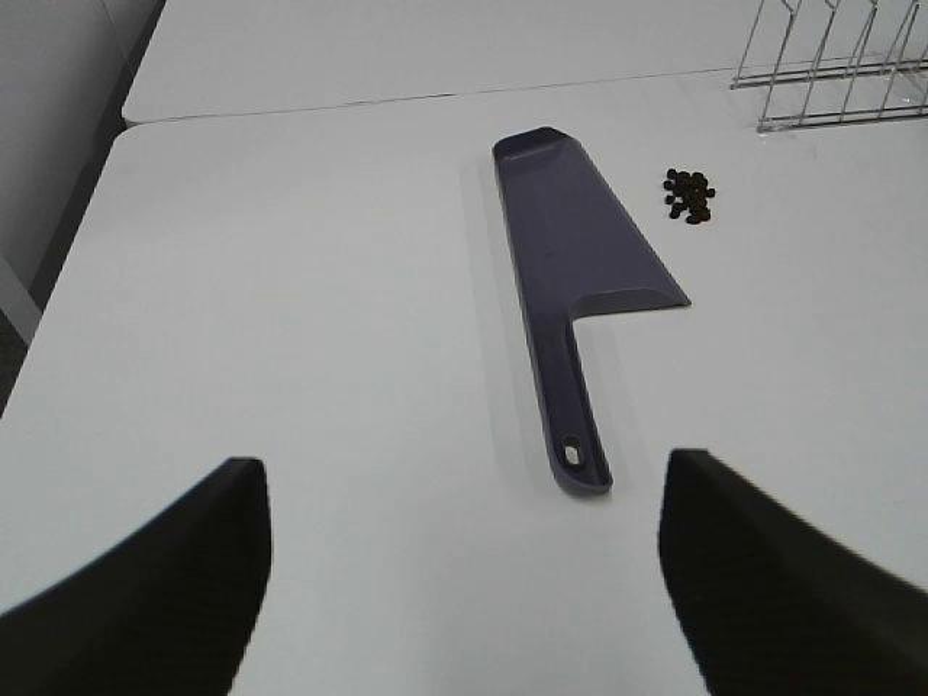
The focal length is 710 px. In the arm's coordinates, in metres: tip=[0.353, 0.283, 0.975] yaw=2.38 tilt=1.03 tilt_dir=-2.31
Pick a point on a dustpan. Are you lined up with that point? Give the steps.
Dustpan: pixel (573, 247)
Spot straight below the gripper: below the picture
Gap right in the picture ~ 0.078 m
Gap up in the picture ~ 0.314 m
Picture right, in the arm's axes = (cos(yaw), sin(yaw)) = (cos(2.38), sin(2.38)) = (-0.724, 0.690)
Picture up, in the arm's axes = (-sin(yaw), cos(yaw)) = (-0.690, -0.724)
Move = gap right * picture right + gap up * picture up = 0.078 * (-0.724, 0.690) + 0.314 * (-0.690, -0.724) = (-0.273, -0.174) m
New position = tip + move = (0.353, 0.283) + (-0.273, -0.174) = (0.080, 0.109) m
Length of the move = sqrt((-0.273)**2 + (-0.174)**2) = 0.324 m
Lined up (within 0.02 m)? 0.324 >= 0.02, so no
